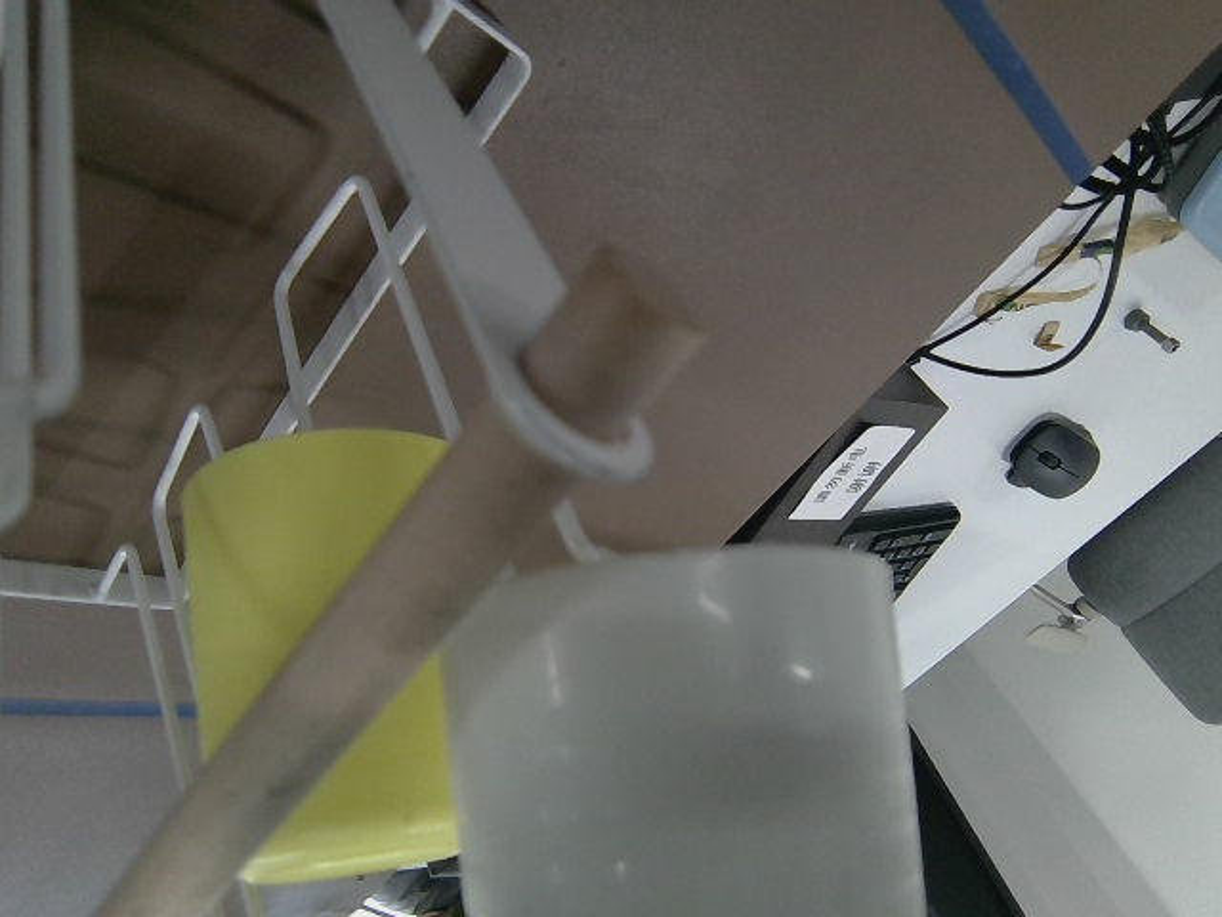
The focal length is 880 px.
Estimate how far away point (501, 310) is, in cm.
9.3
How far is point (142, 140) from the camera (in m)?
0.21
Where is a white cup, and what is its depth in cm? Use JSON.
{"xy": [680, 734], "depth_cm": 10.1}
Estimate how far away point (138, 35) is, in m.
0.20
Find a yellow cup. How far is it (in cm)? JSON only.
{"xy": [287, 514], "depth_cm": 17.9}
